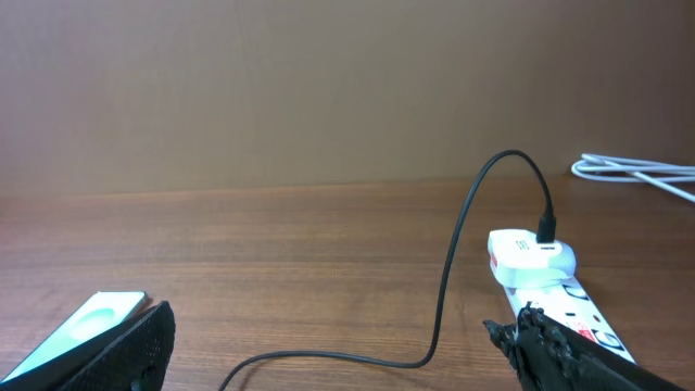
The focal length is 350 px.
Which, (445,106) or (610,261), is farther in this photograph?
(445,106)

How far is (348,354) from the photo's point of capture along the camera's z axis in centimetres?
30.3

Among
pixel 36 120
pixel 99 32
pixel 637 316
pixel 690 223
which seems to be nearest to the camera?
pixel 637 316

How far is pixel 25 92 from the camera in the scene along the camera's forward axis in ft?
2.051

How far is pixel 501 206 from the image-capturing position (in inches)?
20.75

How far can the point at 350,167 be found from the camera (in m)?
0.639

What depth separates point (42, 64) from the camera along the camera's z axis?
0.600 meters

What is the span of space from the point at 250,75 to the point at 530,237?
1.564 feet

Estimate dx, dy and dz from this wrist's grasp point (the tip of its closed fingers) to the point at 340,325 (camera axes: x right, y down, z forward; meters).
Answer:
(-0.003, 0.090, 0.239)

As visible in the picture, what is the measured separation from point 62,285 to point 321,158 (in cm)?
41.1

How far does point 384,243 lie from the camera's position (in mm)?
457

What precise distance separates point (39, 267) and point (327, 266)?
1.314 feet

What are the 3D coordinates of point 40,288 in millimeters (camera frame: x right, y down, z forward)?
(-376, 116, 431)

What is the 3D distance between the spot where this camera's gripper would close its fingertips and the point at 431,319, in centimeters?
26.5

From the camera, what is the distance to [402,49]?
54.5cm

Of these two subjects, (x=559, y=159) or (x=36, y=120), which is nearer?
(x=559, y=159)

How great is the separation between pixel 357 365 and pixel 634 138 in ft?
1.967

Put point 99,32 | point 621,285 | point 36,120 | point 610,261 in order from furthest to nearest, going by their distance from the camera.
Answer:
point 36,120 > point 99,32 > point 610,261 > point 621,285

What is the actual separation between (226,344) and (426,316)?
0.619ft

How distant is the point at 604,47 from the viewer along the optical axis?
20.58 inches

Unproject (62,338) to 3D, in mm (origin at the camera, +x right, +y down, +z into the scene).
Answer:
(-276, 141, 342)

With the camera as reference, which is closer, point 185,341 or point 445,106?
point 185,341

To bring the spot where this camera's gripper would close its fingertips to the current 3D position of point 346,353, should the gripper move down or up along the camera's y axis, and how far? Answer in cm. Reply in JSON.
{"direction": "down", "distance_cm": 10.3}

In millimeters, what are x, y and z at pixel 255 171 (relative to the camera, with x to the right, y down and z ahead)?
(-165, -43, 657)

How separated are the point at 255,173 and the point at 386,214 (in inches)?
10.65

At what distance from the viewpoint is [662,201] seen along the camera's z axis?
50.3 cm

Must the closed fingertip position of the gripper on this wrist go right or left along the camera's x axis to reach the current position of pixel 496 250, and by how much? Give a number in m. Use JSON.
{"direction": "right", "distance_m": 0.147}
